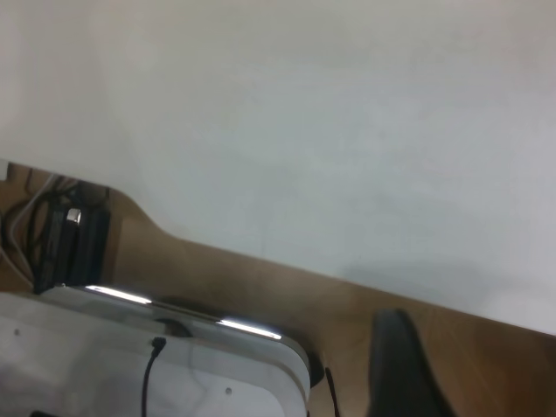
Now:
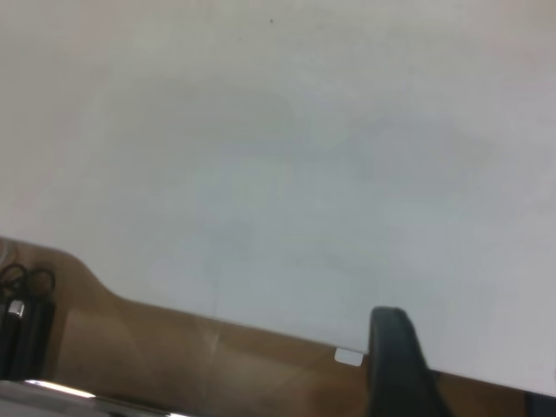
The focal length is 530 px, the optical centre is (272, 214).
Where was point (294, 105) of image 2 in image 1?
[349, 29]
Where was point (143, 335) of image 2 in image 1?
[194, 243]
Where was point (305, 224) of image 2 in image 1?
[357, 163]
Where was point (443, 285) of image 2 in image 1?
[503, 230]
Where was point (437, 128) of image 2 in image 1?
[510, 55]
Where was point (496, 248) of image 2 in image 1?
out of view
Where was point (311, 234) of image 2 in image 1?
[363, 175]
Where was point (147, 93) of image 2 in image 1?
[189, 18]
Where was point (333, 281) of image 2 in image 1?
[385, 224]
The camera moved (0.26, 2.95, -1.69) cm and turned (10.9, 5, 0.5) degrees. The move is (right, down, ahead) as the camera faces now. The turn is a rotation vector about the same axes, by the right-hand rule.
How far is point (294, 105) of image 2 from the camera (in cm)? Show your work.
In image 1: (349, 29)
Lens distortion: small
Without the rotation = (349, 29) rotated by (-10.9, -5, -0.5) degrees = (299, 137)
Shift in y = 137 − 105 = 32 px
Pixels from centre = 137 − 214 = -77 px
Depth = (focal length × move down − pixels from centre × move ahead) / shift = (530 × 2.95 − (-77) × (-1.69)) / 32 = (1563.5 − 130.13) / 32 = 1433.37 / 32 = 44.8 cm
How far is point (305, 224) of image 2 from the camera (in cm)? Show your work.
In image 1: (357, 163)
Lens distortion: small
Without the rotation = (357, 163) rotated by (-10.9, -5, -0.5) degrees = (310, 264)
Shift in y = 264 − 224 = 40 px
Pixels from centre = 264 − 214 = 50 px
Depth = (focal length × move down − pixels from centre × move ahead) / shift = (530 × 2.95 − 50 × (-1.69)) / 40 = (1563.5 − (-84.5)) / 40 = 1648 / 40 = 41.2 cm
